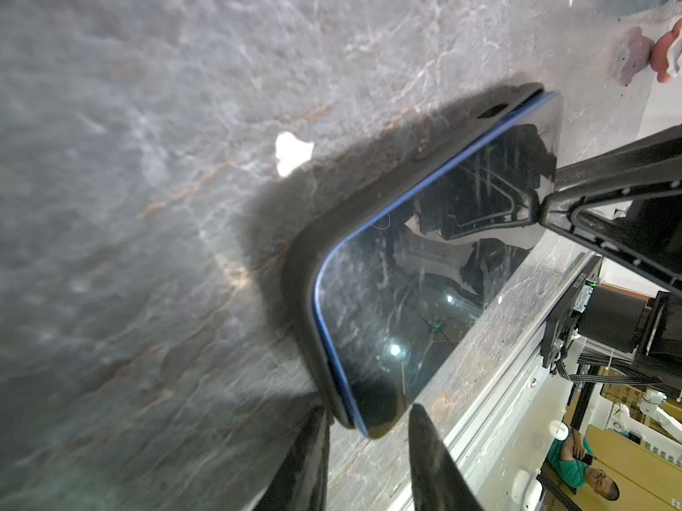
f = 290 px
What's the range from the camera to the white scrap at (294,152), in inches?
2.6in
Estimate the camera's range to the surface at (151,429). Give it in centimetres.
6.5cm
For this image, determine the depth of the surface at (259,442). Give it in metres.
0.084m
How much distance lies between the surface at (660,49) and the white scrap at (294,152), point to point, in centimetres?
48.4cm
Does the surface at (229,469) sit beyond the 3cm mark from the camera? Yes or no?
yes
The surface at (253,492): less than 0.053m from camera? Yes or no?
no
